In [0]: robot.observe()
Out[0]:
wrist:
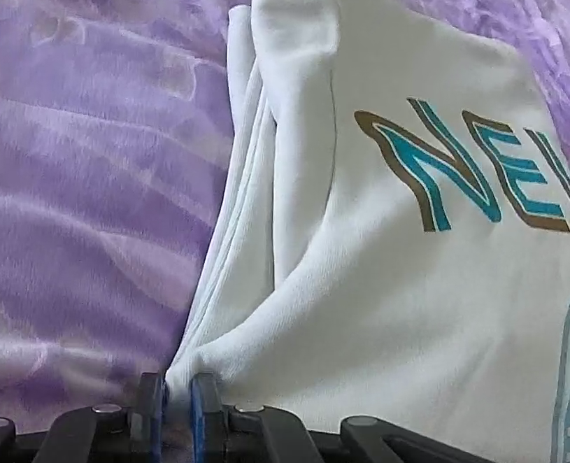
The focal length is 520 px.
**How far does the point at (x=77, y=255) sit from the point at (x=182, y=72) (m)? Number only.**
0.131

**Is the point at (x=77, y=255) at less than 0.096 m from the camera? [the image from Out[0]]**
No.

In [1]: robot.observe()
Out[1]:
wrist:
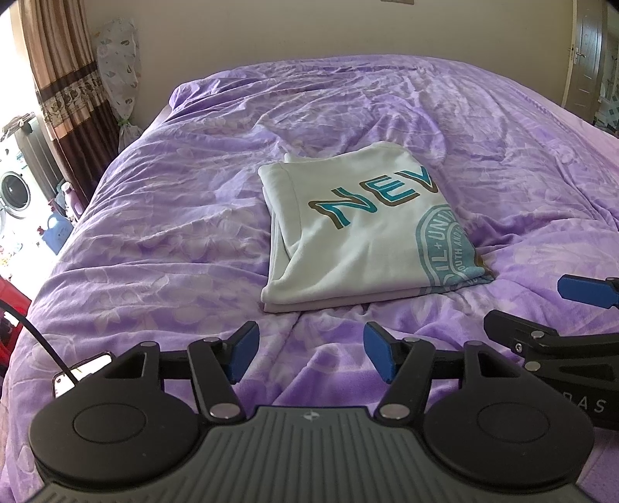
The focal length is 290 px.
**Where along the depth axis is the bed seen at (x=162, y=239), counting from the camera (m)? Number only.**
0.358

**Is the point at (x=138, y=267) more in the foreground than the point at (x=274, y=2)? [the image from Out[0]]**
Yes.

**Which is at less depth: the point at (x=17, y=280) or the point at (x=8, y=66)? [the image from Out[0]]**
point at (x=17, y=280)

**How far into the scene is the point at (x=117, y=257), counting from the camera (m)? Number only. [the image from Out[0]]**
0.168

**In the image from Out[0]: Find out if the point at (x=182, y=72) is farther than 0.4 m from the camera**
No.

